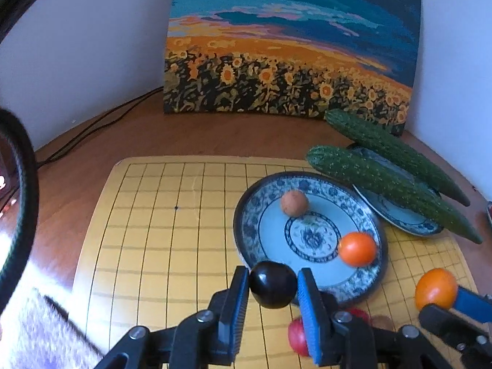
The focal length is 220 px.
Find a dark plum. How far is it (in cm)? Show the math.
Location: (273, 284)
Endpoints: (273, 261), (273, 309)
Size in pixels = 309 - 261 = 48 px
Real size ~ 2.7 cm
Distance = focal length * real size / size in pixels = 220 * 2.7 / 48 = 12.4 cm
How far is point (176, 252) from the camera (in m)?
0.172
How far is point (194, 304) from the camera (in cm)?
15.0
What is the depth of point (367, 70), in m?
0.331
